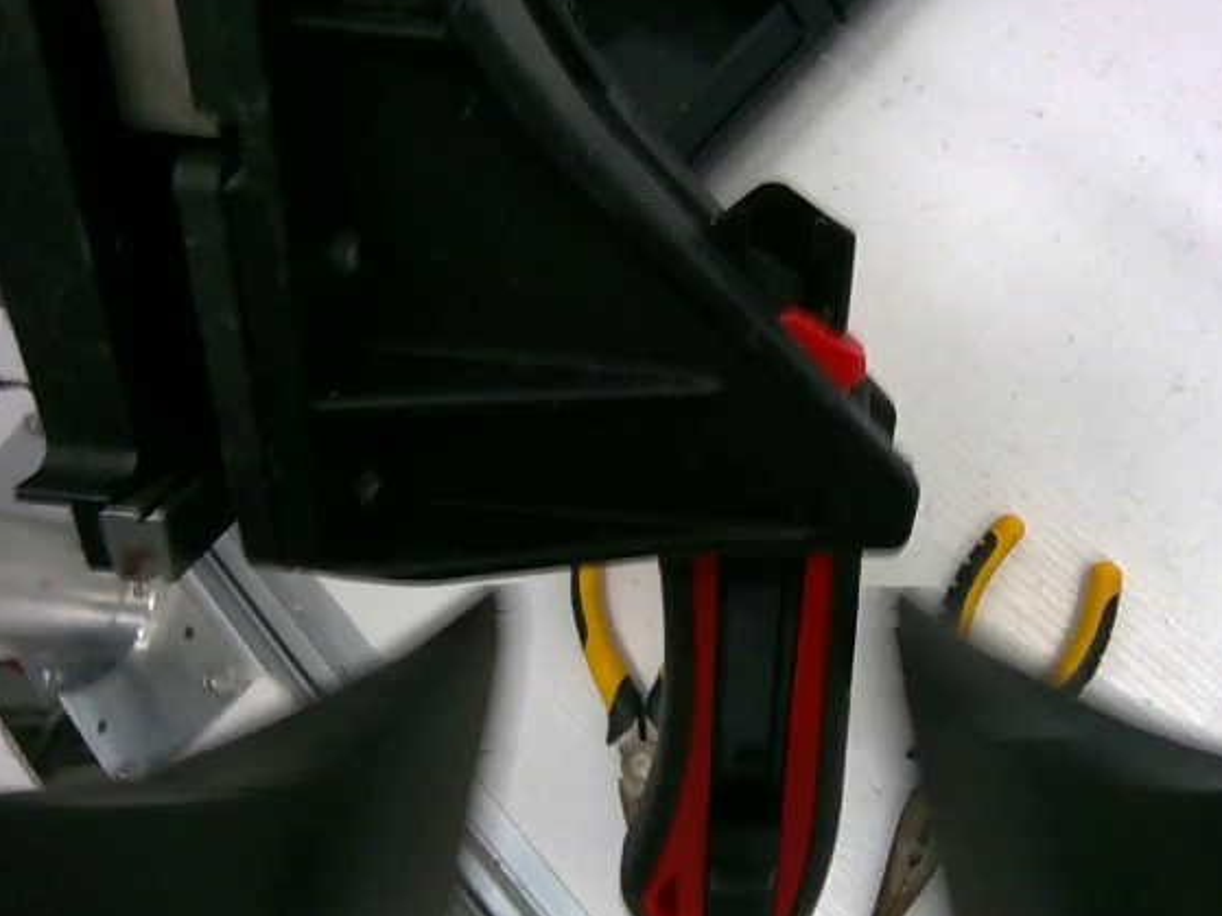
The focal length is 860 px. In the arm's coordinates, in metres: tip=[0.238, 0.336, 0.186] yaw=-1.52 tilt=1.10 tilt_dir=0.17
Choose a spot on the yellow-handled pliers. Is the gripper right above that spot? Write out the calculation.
Yellow-handled pliers: pixel (914, 862)
Spot straight below the gripper: (692, 611)
Error right in the image ≈ 0.034 m
Error up in the image ≈ -0.075 m
Image right, in the arm's axes = (cos(yaw), sin(yaw)) = (cos(-1.52), sin(-1.52)) = (0.051, -0.999)
Image up, in the arm's axes = (-sin(yaw), cos(yaw)) = (0.999, 0.051)
Move = error right * image right + error up * image up = 0.034 * (0.051, -0.999) + (-0.075) * (0.999, 0.051) = (-0.073, -0.038) m
Goal = tip + move = (0.238, 0.336) + (-0.073, -0.038) = (0.165, 0.298) m
Length of the move = sqrt((-0.073)^2 + (-0.038)^2) = 0.082 m
Lined up (within 0.02 m)? 0.082 >= 0.02, so no
